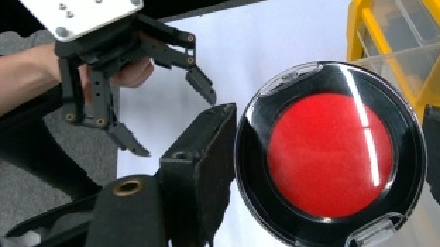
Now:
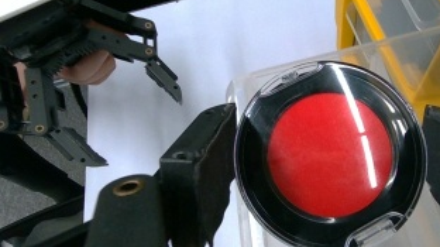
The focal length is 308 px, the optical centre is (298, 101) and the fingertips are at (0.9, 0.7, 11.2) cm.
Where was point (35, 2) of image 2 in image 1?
[115, 18]
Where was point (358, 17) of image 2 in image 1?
[368, 34]
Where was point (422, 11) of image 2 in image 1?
[423, 31]
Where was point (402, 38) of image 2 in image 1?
[406, 52]
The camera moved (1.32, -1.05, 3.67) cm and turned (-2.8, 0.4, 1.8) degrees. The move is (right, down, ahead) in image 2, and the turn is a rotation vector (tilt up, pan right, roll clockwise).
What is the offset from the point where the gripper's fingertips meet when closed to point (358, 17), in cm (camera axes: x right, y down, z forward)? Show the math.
In image 1: (368, 34)
Lens distortion: small
With the camera's turn undone = (368, 34) rotated by (2.8, -0.4, -1.8) degrees = (364, 16)
Parallax in x = 364 - 358 = 6 px, too small to triangulate
Depth ≈ 27.5 cm
Right of the camera = (x - centre x) * depth / focal length = (358 - 298) * 27.5 / 308 = 5.4 cm
Down from the camera = (y - centre y) * depth / focal length = (17 - 101) * 27.5 / 308 = -7.5 cm
Offset = (right, down, depth) - fingertips = (5.4, -7.5, 27.5) - (0.9, 0.7, 11.2) = (4.5, -8.2, 16.3) cm
Would the fingertips close on that exact spot? no
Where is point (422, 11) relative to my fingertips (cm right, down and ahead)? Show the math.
In image 1: (423, 31)
Lens distortion: small
With the camera's turn undone = (423, 31) rotated by (2.8, -0.4, -1.8) degrees = (420, 11)
Parallax in x = 420 - 422 = -2 px, too small to triangulate
Depth ≈ 16.4 cm
Right of the camera = (x - centre x) * depth / focal length = (422 - 298) * 16.4 / 308 = 6.6 cm
Down from the camera = (y - centre y) * depth / focal length = (11 - 101) * 16.4 / 308 = -4.8 cm
Offset = (right, down, depth) - fingertips = (6.6, -4.8, 16.4) - (0.9, 0.7, 11.2) = (5.7, -5.5, 5.2) cm
Would the fingertips close on that exact spot? no
